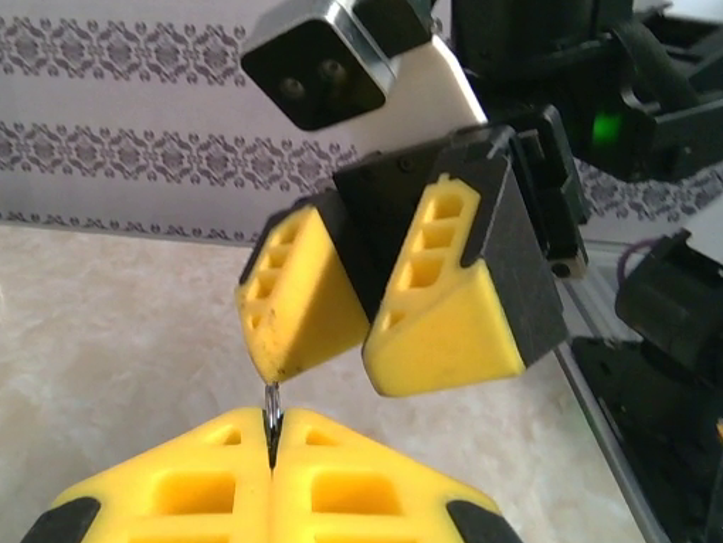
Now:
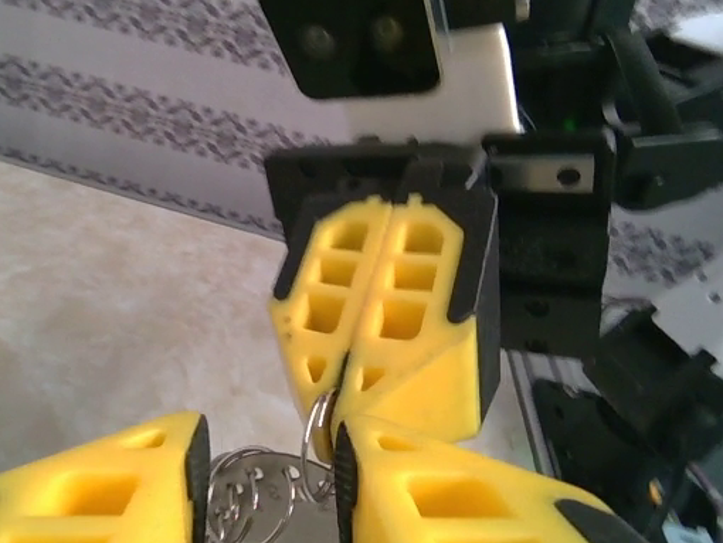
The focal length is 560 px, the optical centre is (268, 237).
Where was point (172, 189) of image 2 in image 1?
[173, 221]
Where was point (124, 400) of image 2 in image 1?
[152, 432]
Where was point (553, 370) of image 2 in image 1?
[590, 327]
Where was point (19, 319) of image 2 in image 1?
[37, 371]
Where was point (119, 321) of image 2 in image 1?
[138, 355]
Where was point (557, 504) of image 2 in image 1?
on the gripper
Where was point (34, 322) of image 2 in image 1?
[53, 371]
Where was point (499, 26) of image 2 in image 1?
moved
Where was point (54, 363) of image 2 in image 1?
[78, 408]
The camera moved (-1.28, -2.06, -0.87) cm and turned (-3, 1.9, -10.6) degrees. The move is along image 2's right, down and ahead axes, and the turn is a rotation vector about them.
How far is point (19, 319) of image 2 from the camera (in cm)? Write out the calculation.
Same point in image 1: (37, 371)
Lens distortion: small
With the camera's turn undone = (37, 371) rotated by (3, -1.9, 10.6) degrees = (-1, 296)
Shift in y = 296 − 319 = -23 px
Pixels from centre = 296 − 237 = 59 px
Depth = (focal length × move down − pixels from centre × move ahead) ÷ shift = (560 × (-2.06) − 59 × (-0.87)) ÷ (-23) = (-1153.6 − (-51.33)) ÷ (-23) = -1102.27 ÷ (-23) = 47.9 cm
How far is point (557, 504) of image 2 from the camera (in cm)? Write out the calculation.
Same point in image 1: it moves with the camera, so can't triangulate
Depth by eye ≈ 6.3 cm
